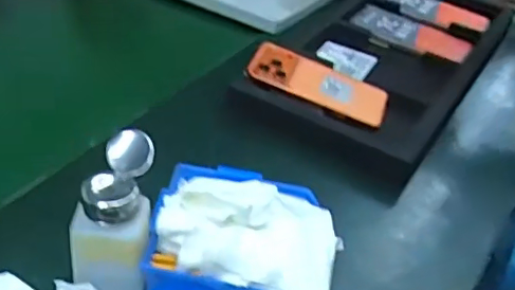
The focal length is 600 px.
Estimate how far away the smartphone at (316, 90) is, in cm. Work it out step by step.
Edge pixels: (252, 56), (385, 111)
Actual size across the line of sight ≈ 16.7 cm
Apparent size = √((385 − 252)² + (111 − 56)²) = 144 px
Depth = focal length × actual size / apparent size = 600 × 16.7 / 144 = 69.6 cm
